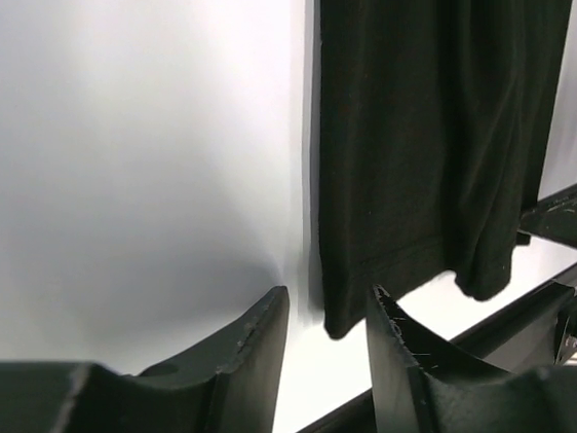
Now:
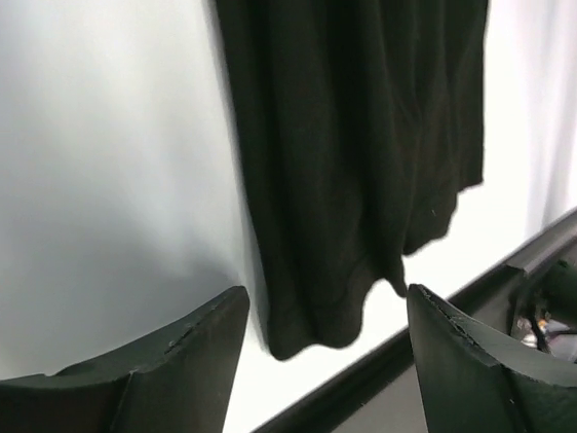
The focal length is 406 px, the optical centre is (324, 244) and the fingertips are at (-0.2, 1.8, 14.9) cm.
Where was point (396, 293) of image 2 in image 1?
[461, 291]
